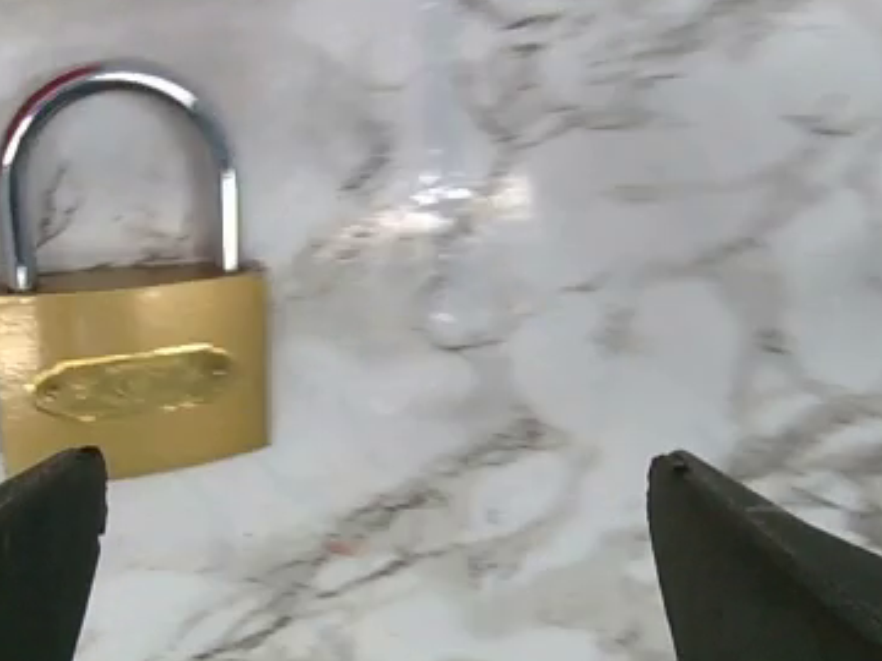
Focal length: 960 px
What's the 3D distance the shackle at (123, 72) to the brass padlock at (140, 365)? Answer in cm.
approx 6.9 cm
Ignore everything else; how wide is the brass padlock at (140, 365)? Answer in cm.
Maybe 5.8 cm.
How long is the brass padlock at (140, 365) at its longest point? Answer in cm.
That's around 10.0 cm.
